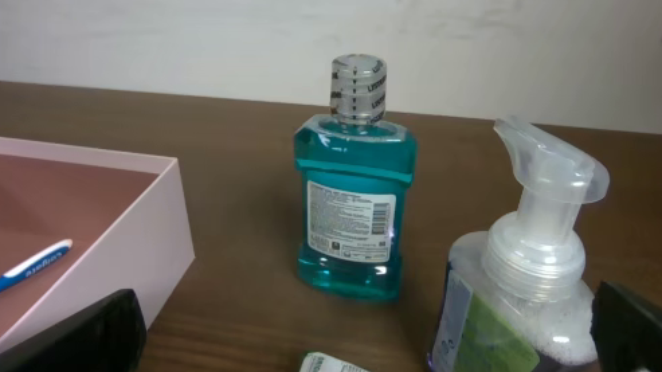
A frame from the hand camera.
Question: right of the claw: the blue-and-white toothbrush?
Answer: no

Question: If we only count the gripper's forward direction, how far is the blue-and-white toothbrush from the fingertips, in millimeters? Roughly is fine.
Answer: Something like 192 millimetres.

